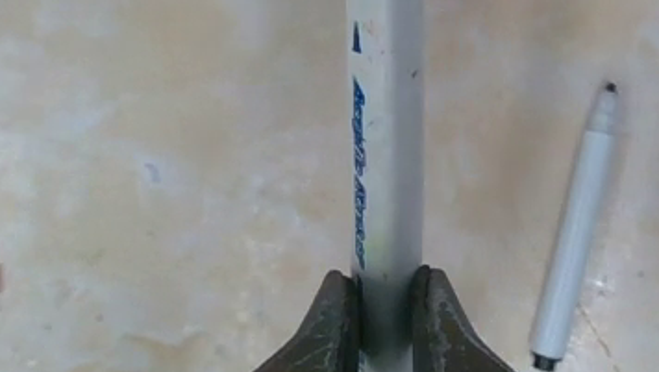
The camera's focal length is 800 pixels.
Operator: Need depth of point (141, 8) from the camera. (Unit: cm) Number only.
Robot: 25.3
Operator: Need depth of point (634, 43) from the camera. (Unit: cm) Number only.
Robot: 22.4
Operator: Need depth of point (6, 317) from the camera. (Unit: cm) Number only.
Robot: 26.9
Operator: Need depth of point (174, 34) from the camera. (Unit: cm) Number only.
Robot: 25.1
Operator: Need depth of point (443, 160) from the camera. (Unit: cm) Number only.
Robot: 23.7
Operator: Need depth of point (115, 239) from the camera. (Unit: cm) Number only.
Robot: 26.0
